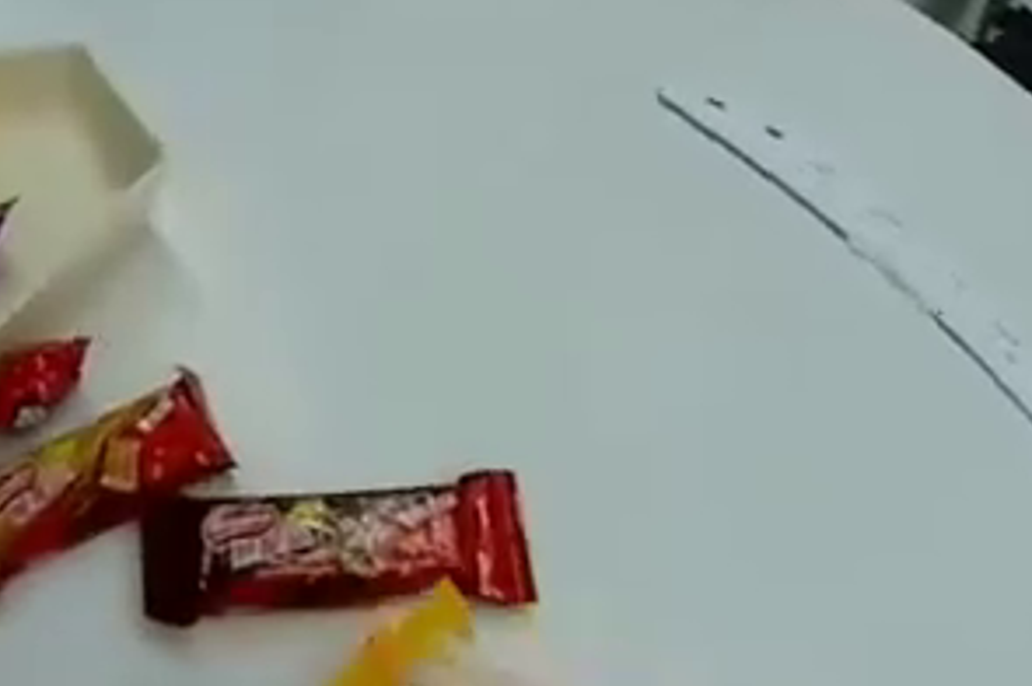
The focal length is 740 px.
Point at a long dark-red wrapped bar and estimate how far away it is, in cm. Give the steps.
Position in the image: (337, 544)
Endpoints: (140, 558), (528, 537)
Span in pixels = √((528 − 140)² + (558 − 537)²) = 389 px
Actual span ≈ 9.7 cm
Distance = focal length × actual span / span in pixels = 740 × 9.7 / 389 = 18.5 cm
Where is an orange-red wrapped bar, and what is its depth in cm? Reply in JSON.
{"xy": [68, 488], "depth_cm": 17.5}
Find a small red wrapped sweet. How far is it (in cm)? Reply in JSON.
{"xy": [29, 386], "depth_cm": 18.8}
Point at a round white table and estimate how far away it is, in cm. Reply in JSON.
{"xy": [785, 533], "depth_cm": 20.4}
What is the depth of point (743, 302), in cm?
25.8
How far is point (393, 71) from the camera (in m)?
0.324
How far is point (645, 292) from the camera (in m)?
0.254
